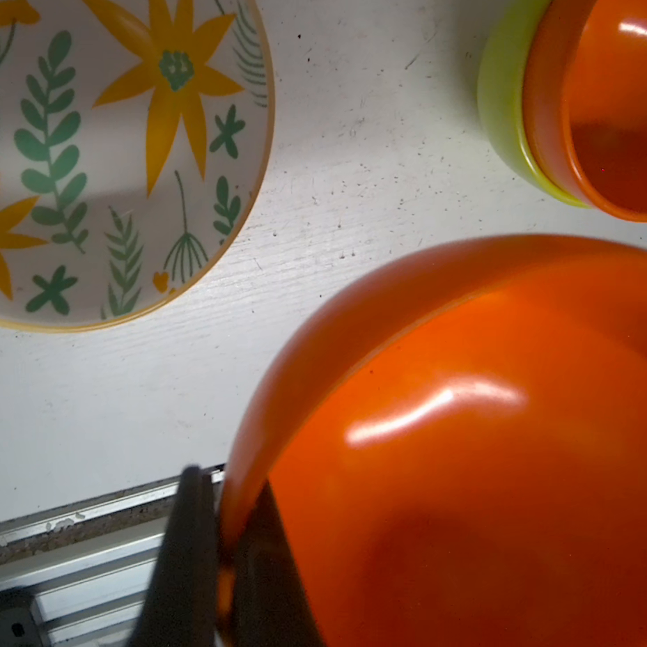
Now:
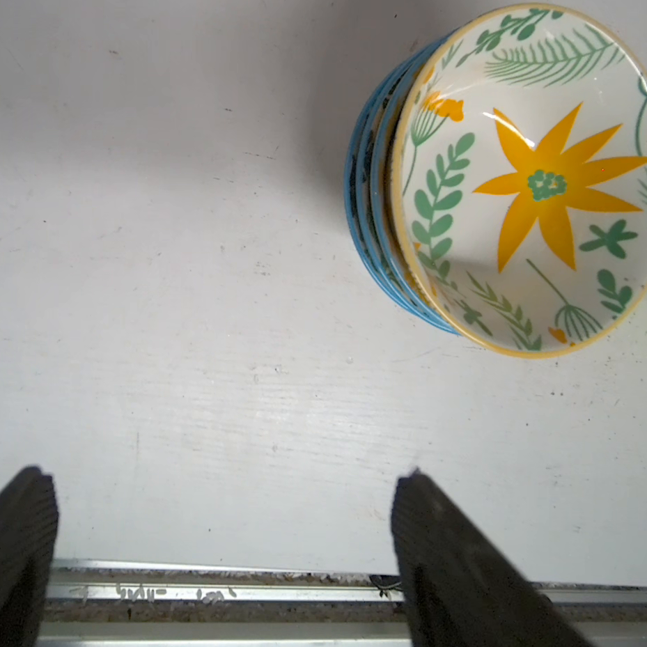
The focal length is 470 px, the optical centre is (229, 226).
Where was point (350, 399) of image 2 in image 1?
[112, 335]
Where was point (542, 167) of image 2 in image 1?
[167, 46]
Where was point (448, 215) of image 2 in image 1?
[71, 146]
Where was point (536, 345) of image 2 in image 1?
[129, 305]
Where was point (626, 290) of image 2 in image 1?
[235, 202]
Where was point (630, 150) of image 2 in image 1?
[214, 8]
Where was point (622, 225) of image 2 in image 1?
[233, 113]
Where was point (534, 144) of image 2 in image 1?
[146, 19]
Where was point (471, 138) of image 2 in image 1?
[66, 37]
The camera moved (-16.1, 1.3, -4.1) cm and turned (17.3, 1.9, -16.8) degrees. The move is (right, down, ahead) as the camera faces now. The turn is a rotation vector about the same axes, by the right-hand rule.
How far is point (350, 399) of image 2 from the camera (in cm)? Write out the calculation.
Match in image 1: (112, 335)
Lens distortion: small, but non-square pixels can throw off triangulation
Depth ≈ 26.4 cm
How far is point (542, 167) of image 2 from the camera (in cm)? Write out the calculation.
Match in image 1: (167, 46)
Lens distortion: small, but non-square pixels can throw off triangulation
Depth ≈ 21.6 cm
